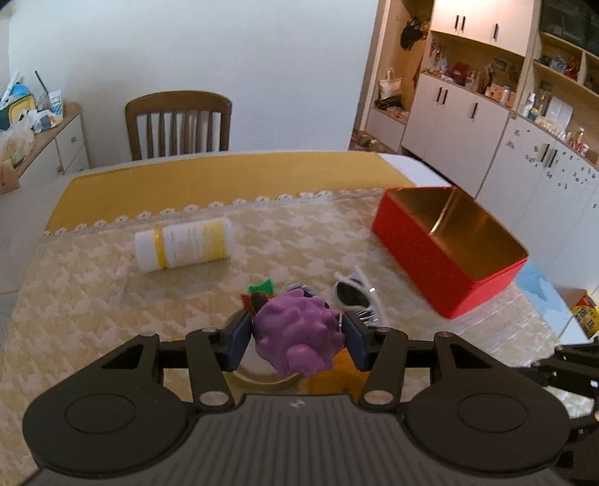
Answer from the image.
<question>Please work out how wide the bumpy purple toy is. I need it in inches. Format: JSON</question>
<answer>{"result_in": 1.7}</answer>
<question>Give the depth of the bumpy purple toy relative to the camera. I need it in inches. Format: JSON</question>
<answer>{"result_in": 5.2}</answer>
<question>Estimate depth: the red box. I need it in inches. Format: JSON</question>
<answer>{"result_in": 14.9}</answer>
